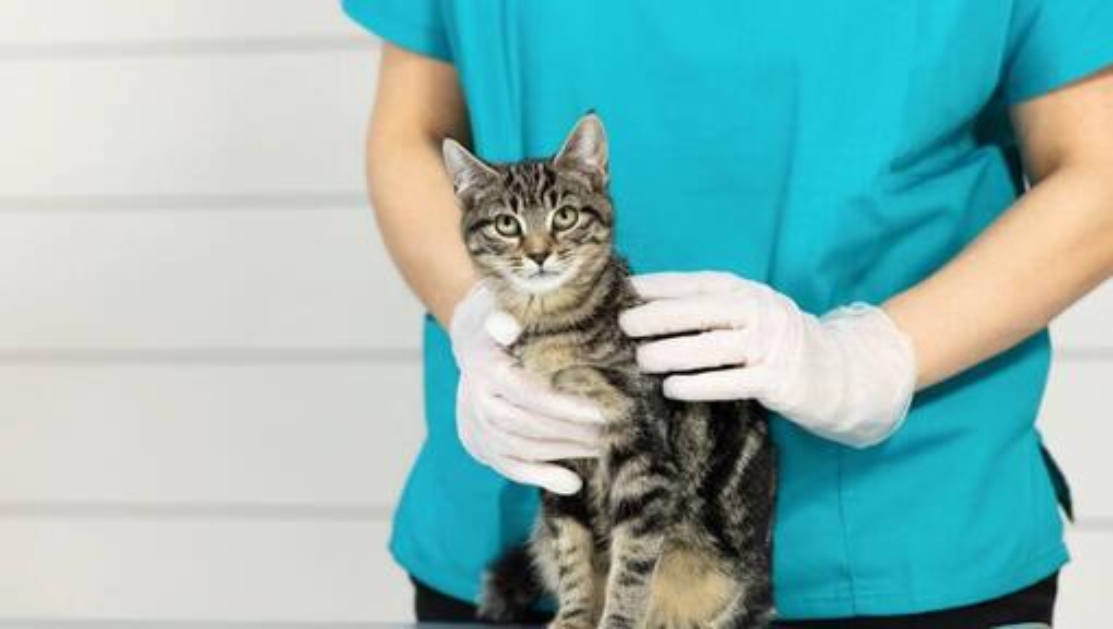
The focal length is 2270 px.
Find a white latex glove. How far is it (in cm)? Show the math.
Pixel: (775, 354)
Opposite edges: (623, 313), (911, 394)
Size in the image = sqrt((911 - 623)**2 + (394 - 313)**2) = 299 px
True size ~ 19.0 cm
Distance = focal length * true size / size in the image = 2270 * 19.0 / 299 = 144.2 cm
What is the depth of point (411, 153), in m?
1.678
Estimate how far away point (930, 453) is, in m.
1.553
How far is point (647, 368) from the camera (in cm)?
139.9
